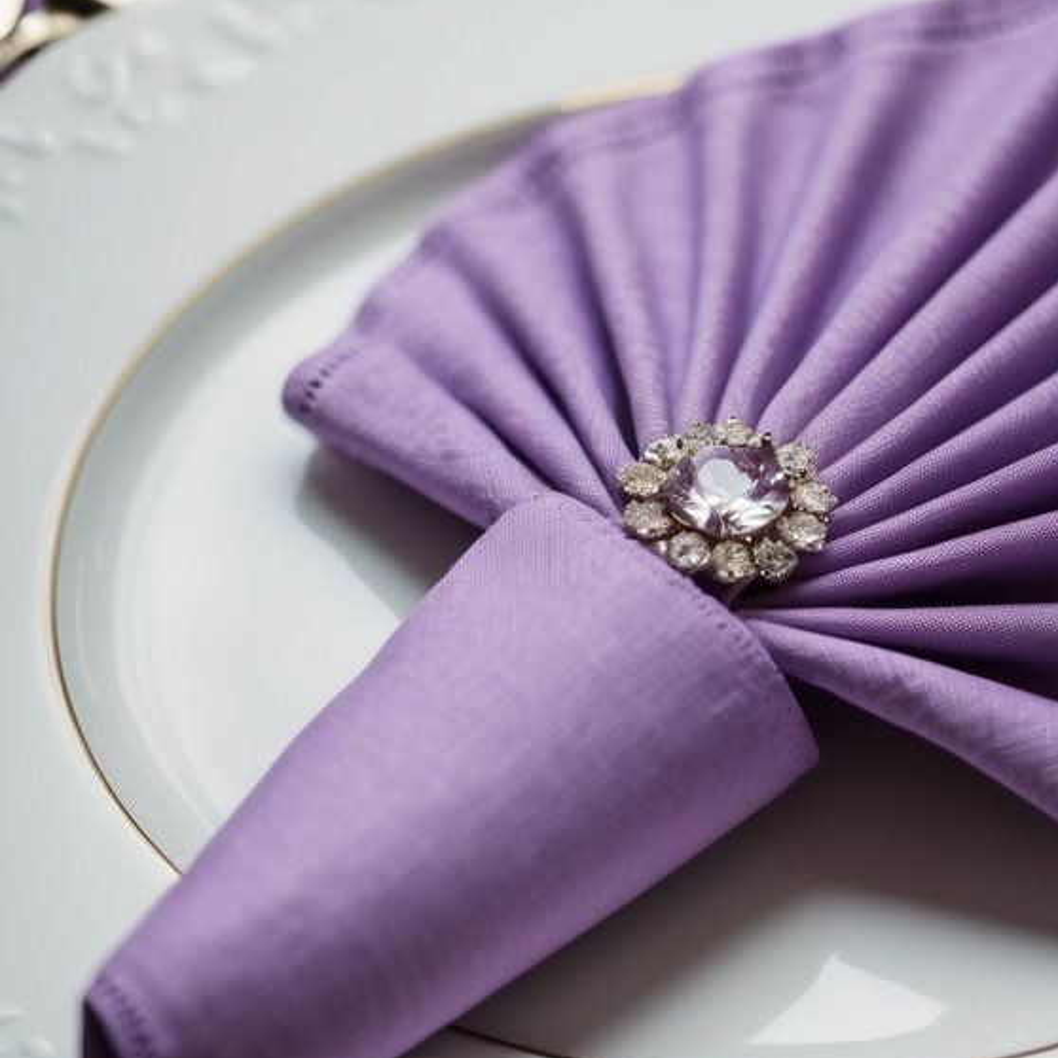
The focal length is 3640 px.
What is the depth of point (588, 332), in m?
0.580
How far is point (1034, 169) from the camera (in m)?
0.599
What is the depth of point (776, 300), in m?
0.574
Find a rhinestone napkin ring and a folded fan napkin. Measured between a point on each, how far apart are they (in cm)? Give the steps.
Rhinestone napkin ring: at (727, 501), depth ~ 53.2 cm
Folded fan napkin: at (977, 446), depth ~ 55.1 cm
Difference across the image ~ 3.9 cm
Depth difference = 55.1 - 53.2 = 1.9 cm
Total distance = sqrt(difference across the image**2 + depth difference**2) = sqrt(3.9**2 + 1.9**2) = 4.3 cm
